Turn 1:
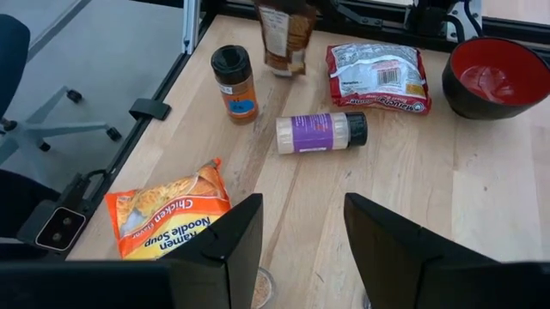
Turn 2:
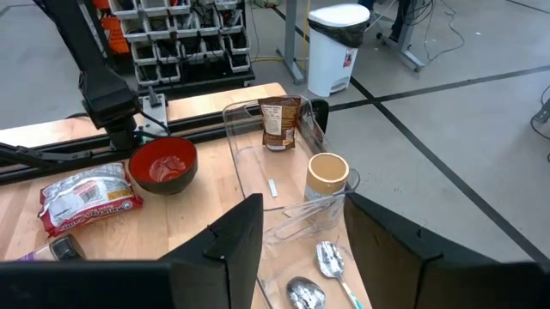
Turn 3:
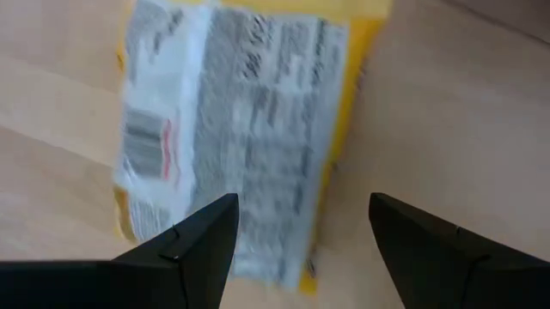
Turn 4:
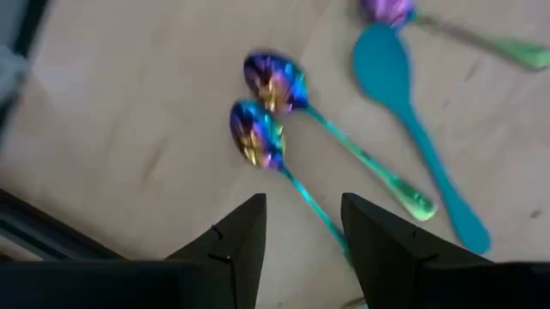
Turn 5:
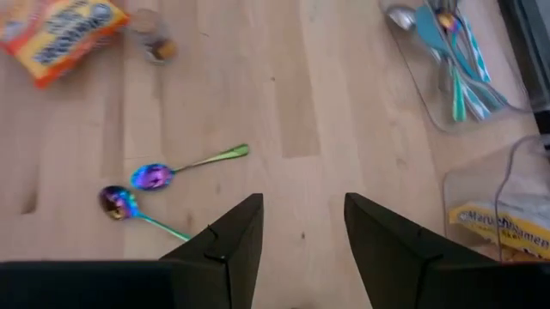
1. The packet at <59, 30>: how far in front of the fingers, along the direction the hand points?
about 23.2 cm
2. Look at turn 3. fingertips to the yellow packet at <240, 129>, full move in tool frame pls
2.4 cm left / 2.7 cm up / 1.0 cm forward
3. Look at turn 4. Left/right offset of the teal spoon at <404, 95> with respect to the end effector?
7.7 cm right
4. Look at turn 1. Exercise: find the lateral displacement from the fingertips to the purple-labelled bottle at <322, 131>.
4.5 cm right
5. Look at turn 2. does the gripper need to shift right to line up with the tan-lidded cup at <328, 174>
yep
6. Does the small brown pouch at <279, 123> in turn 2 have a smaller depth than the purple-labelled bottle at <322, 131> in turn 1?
nope
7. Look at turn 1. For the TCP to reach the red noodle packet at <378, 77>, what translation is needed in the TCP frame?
12.5 cm right / 2.4 cm up / 28.8 cm forward
